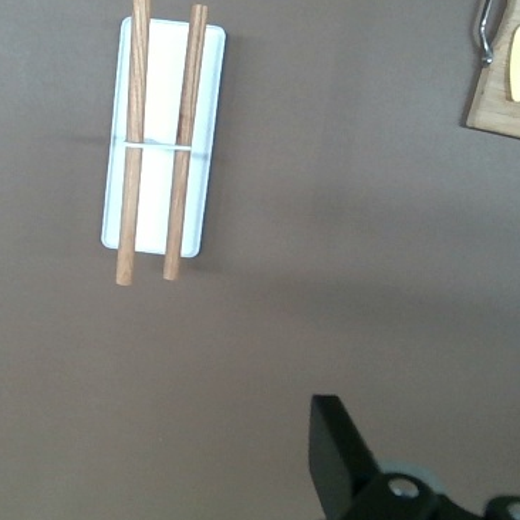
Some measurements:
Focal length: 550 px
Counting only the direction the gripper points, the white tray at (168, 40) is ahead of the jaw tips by 39 cm.
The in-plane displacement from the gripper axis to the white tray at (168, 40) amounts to 1 cm left and 20 cm up.
